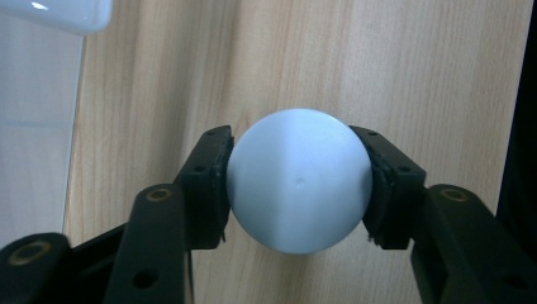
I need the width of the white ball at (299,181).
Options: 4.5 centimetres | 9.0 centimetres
4.5 centimetres
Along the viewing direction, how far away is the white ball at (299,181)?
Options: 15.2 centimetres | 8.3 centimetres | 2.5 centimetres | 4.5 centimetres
8.3 centimetres
